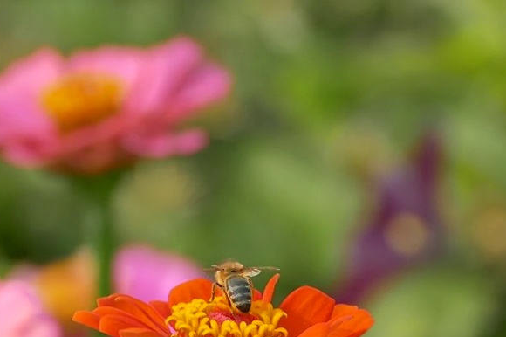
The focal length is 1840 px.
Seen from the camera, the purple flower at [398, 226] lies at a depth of 0.593 metres.
